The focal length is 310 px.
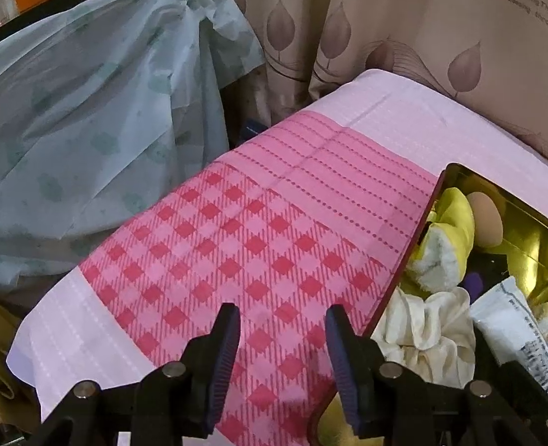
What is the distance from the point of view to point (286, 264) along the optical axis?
8.70 inches

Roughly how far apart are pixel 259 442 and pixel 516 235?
0.894 feet

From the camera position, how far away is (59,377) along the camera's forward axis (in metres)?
0.158

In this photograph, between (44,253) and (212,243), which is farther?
(44,253)

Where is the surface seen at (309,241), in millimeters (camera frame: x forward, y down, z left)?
(234, 14, -27)

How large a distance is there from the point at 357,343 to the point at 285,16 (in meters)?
0.487

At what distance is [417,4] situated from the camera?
33.8cm

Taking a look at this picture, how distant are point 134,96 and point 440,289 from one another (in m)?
0.619

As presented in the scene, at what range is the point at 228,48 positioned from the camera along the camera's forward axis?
0.655 metres

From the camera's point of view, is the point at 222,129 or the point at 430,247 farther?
the point at 222,129

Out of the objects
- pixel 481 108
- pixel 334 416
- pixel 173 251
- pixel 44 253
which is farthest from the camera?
pixel 44 253

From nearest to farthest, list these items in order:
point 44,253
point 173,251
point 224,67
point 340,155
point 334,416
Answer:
point 334,416 → point 173,251 → point 340,155 → point 44,253 → point 224,67

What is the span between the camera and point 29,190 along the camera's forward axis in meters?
0.467

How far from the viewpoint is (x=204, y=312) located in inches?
7.70

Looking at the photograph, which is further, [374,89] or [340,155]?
[374,89]

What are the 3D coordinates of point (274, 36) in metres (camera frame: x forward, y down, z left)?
(0.443, -0.312, 0.000)

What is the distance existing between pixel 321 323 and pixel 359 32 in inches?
16.39

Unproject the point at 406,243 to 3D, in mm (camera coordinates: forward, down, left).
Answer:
(234, 16, -109)

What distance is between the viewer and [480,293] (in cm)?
17.9

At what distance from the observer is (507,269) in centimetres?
19.4

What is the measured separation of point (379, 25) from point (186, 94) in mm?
410

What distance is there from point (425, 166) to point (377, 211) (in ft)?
0.316

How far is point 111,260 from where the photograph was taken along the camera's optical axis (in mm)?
217
